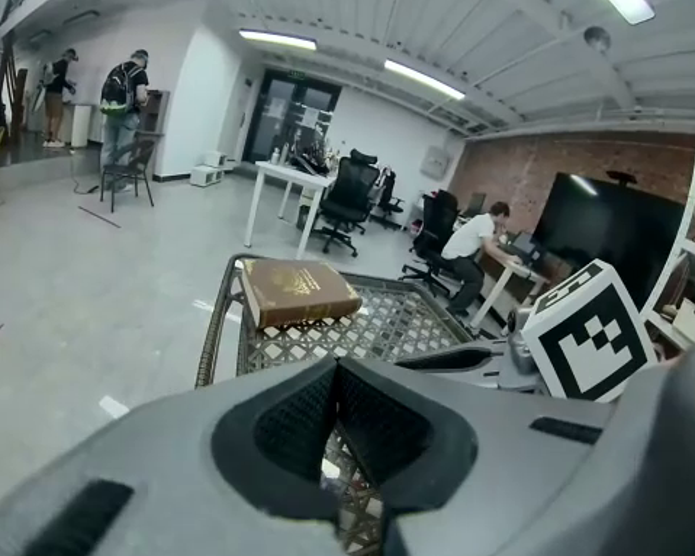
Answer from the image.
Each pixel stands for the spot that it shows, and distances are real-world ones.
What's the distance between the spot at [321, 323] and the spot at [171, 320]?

3.2 feet.

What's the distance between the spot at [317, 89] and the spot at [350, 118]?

3.4 feet.

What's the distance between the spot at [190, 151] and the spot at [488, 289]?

15.7 feet.

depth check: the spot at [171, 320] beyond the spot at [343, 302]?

Yep.

